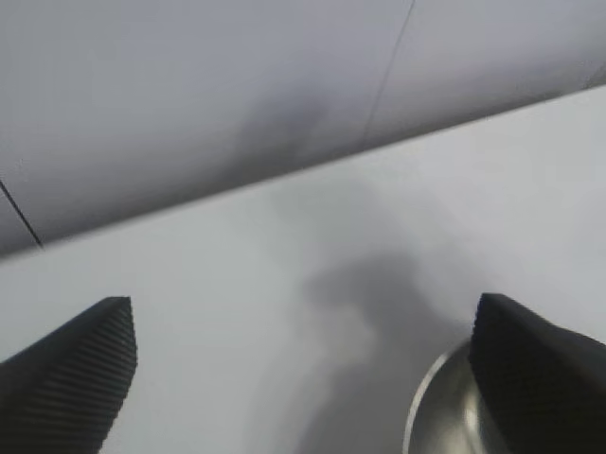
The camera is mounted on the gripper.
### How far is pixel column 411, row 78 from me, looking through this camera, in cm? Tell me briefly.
Looking through the camera, pixel column 411, row 78 is about 62.1 centimetres away.

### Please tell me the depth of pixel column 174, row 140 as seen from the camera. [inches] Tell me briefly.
Pixel column 174, row 140 lies at roughly 20.3 inches from the camera.

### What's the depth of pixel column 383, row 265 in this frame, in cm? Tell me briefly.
Pixel column 383, row 265 is at a depth of 46.5 centimetres.

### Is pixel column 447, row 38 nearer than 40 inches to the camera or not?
Yes

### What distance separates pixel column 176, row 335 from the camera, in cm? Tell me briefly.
Pixel column 176, row 335 is at a depth of 40.1 centimetres.

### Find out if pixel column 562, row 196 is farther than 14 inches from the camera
Yes

